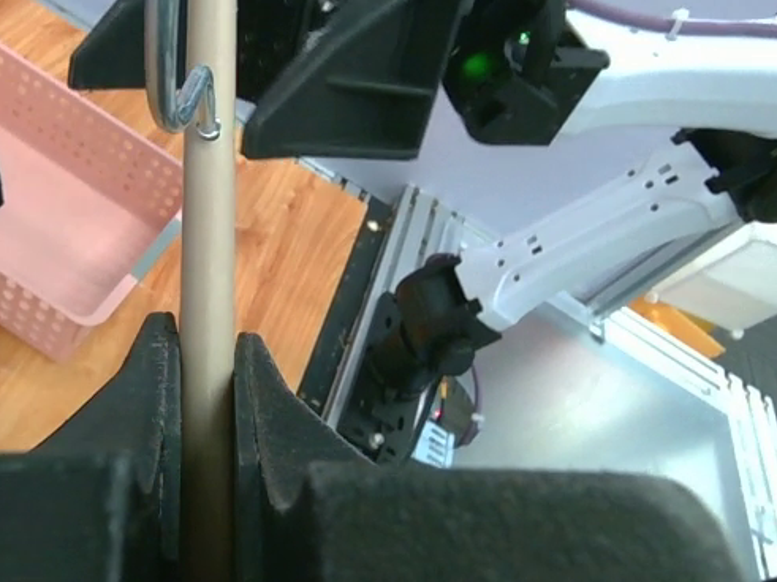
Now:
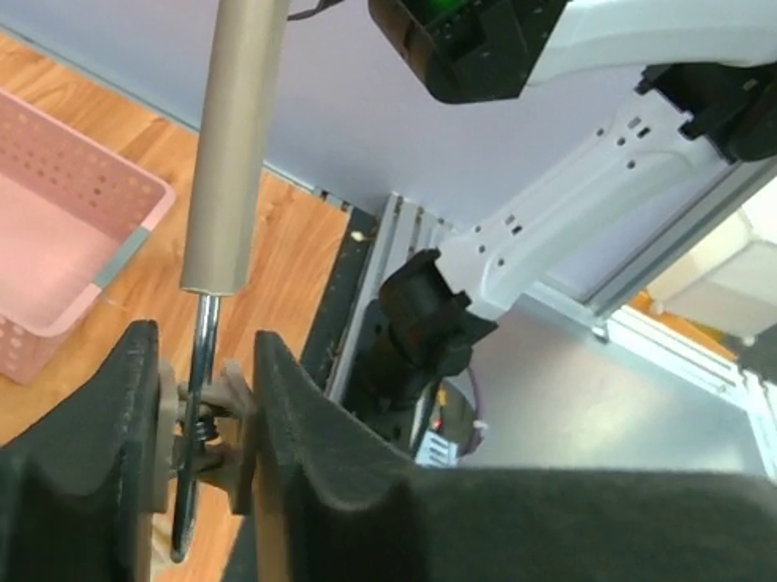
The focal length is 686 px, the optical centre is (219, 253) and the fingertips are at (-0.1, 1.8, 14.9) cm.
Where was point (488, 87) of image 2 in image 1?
[519, 135]
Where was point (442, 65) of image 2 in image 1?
[480, 125]
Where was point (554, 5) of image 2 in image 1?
[587, 72]
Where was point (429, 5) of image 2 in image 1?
[462, 78]
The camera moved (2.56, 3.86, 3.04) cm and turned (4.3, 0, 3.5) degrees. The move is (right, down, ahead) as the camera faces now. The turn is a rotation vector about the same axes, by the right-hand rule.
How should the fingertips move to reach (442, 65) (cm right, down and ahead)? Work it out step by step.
Match in image 1: (480, 125)
Lens distortion: small
With the camera's turn undone = (480, 125) rotated by (-4.3, 0, -3.5) degrees = (470, 162)
Disparity in y = 162 - 65 = 97 px
Pixels from centre = 162 - 253 = -91 px
Depth = (focal length * move down - pixels from centre * move ahead) / disparity = (686 * 3.86 - (-91) * 3.04) / 97 = (2647.96 - (-276.64)) / 97 = 2924.6 / 97 = 30.2 cm
Right of the camera = (x - centre x) * depth / focal length = (442 - 219) * 30.2 / 686 = 9.8 cm
Down from the camera = (y - centre y) * depth / focal length = (65 - 253) * 30.2 / 686 = -8.3 cm
From the fingertips = (right, down, depth) - fingertips = (9.8, -8.3, 30.2) - (-0.1, 1.8, 14.9) = (9.9, -10.1, 15.3) cm
Between the fingers? no
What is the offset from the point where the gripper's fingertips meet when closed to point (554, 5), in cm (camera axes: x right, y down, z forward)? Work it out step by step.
Match in image 1: (587, 72)
Lens distortion: small
With the camera's turn undone = (587, 72) rotated by (-4.3, 0, -3.5) degrees = (570, 105)
Disparity in y = 105 - 5 = 100 px
Pixels from centre = 105 - 253 = -148 px
Depth = (focal length * move down - pixels from centre * move ahead) / disparity = (686 * 3.86 - (-148) * 3.04) / 100 = (2647.96 - (-449.92)) / 100 = 3097.88 / 100 = 31.0 cm
Right of the camera ≈ 15.3 cm
Down from the camera ≈ -11.4 cm
From the fingertips = (right, down, depth) - fingertips = (15.3, -11.4, 31.0) - (-0.1, 1.8, 14.9) = (15.4, -13.2, 16.1) cm
Between the fingers? no
